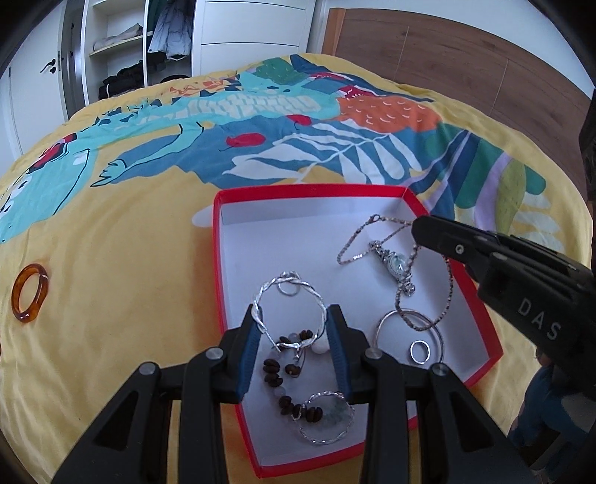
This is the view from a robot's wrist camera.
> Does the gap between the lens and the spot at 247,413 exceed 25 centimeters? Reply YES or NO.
NO.
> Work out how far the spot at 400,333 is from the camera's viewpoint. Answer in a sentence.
It's roughly 16.5 centimeters from the lens.
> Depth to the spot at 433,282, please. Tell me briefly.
19.5 centimeters.
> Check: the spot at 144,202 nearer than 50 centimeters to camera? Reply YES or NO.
YES.
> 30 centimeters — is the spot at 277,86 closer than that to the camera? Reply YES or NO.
NO.
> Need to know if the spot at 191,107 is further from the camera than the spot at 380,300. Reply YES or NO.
YES.
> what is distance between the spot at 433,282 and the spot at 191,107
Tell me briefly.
~59.2 centimeters
